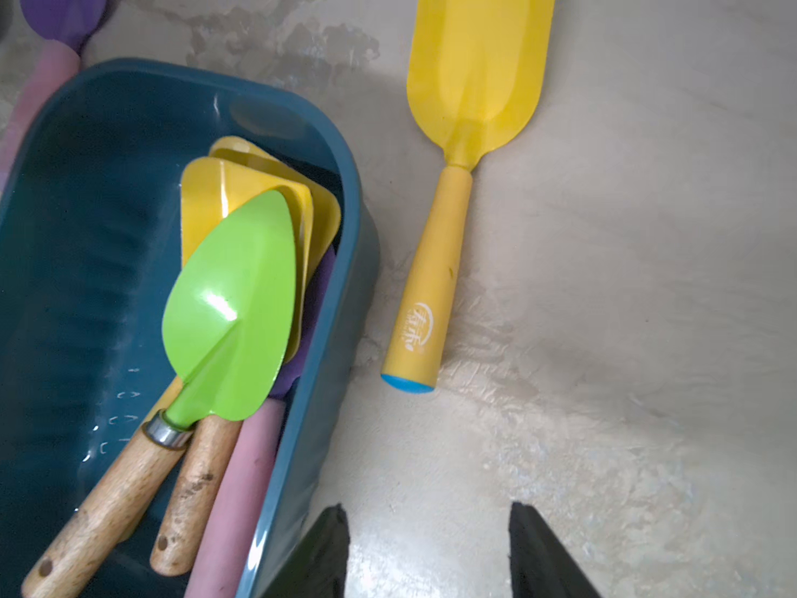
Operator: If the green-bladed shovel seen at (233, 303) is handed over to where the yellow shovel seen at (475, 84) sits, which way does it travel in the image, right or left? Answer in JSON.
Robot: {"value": "right"}
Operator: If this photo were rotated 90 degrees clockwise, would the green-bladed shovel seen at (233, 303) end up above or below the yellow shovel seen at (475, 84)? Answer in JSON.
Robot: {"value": "above"}
